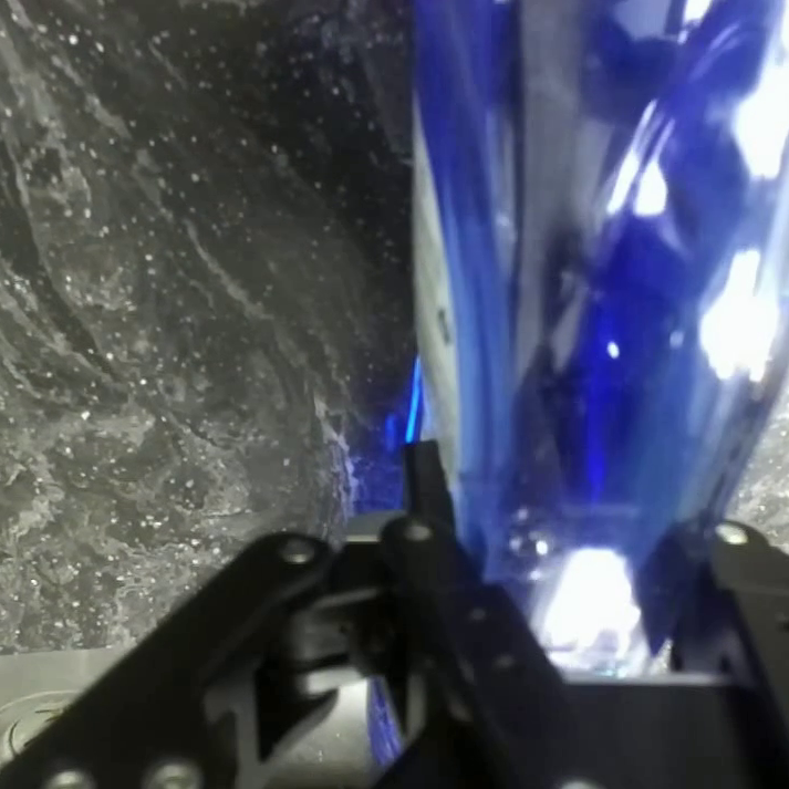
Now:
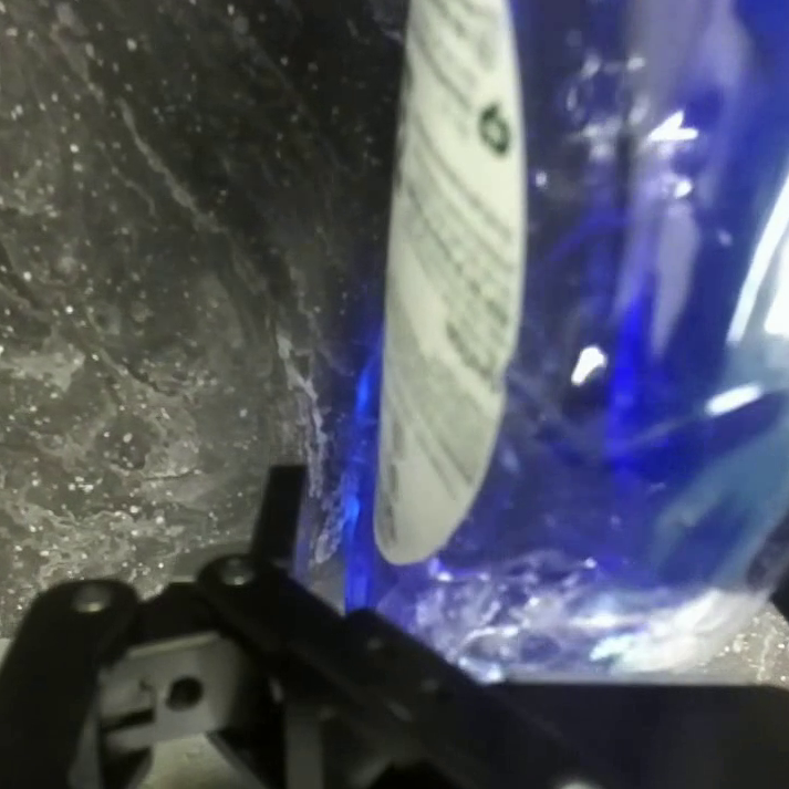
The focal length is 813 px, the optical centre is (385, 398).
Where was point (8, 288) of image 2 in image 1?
[94, 366]
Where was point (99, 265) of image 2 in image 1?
[167, 346]
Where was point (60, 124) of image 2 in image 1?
[138, 239]
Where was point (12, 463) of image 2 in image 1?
[95, 504]
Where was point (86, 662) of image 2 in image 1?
on the gripper
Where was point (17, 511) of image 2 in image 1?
[98, 544]
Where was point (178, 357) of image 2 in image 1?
[232, 418]
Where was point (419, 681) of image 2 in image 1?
on the gripper
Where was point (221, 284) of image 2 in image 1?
[267, 359]
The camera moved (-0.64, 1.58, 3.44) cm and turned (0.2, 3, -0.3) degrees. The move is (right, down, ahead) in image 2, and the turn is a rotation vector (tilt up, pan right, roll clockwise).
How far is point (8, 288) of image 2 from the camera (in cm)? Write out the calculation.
In image 1: (94, 366)
Lens distortion: small
Without the rotation = (94, 366) rotated by (-0.2, -3, 0.3) degrees = (45, 367)
Disparity in y = 367 - 288 = 79 px
Pixels from centre = 367 - 398 = -31 px
Depth = (focal length × move down - pixels from centre × move ahead) / disparity = (813 × 1.58 - (-31) × 3.44) / 79 = (1284.54 - (-106.64)) / 79 = 1391.18 / 79 = 17.6 cm
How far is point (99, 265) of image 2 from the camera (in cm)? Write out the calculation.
In image 1: (167, 346)
Lens distortion: small
Without the rotation = (167, 346) rotated by (-0.2, -3, 0.3) degrees = (121, 347)
Disparity in y = 347 - 265 = 82 px
Pixels from centre = 347 - 398 = -51 px
Depth = (focal length × move down - pixels from centre × move ahead) / disparity = (813 × 1.58 - (-51) × 3.44) / 82 = (1284.54 - (-175.44)) / 82 = 1459.98 / 82 = 17.8 cm
